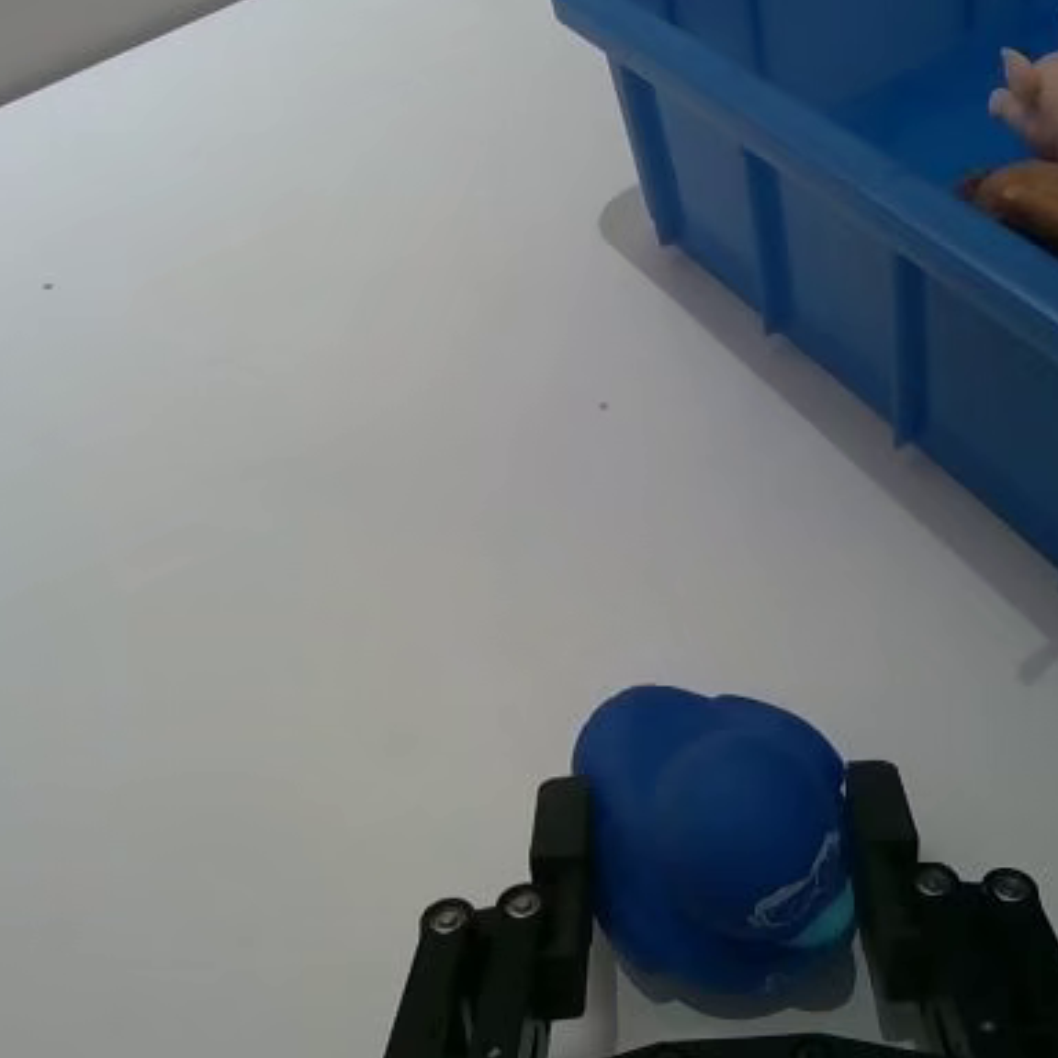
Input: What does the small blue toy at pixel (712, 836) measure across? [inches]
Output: About 1.5 in.
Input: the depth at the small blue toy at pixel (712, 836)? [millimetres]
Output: About 152 mm.
